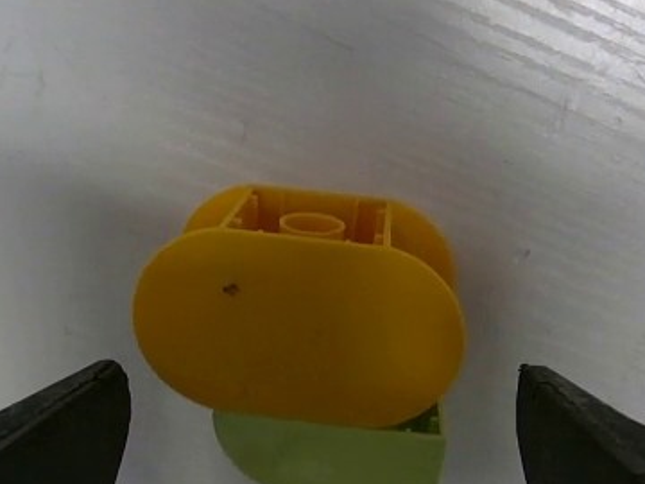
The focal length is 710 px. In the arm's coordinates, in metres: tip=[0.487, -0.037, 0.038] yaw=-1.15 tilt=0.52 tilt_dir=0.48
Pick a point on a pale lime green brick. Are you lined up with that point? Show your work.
Pale lime green brick: at (332, 459)
Spot straight below the gripper: (319, 379)
Error right in the picture ~ 0.004 m
Error up in the picture ~ -0.014 m
Picture right, in the arm's axes = (cos(yaw), sin(yaw)) = (cos(-1.15), sin(-1.15)) = (0.408, -0.913)
Picture up, in the arm's axes = (-sin(yaw), cos(yaw)) = (0.913, 0.408)
Move = error right * picture right + error up * picture up = 0.004 * (0.408, -0.913) + (-0.014) * (0.913, 0.408) = (-0.011, -0.009) m
New position = tip + move = (0.487, -0.037) + (-0.011, -0.009) = (0.476, -0.046) m
Length of the move = sqrt((-0.011)**2 + (-0.009)**2) = 0.014 m
Lined up (within 0.02 m)? 0.014 < 0.02, so yes
